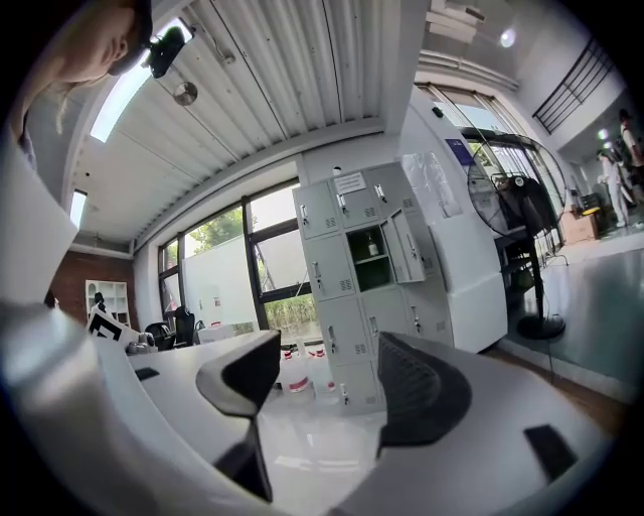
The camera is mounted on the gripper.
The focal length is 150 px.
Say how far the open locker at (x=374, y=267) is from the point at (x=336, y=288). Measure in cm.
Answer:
50.0 centimetres.
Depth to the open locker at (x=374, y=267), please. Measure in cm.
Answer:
132.0 centimetres.
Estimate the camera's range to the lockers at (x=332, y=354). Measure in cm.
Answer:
95.0 centimetres.
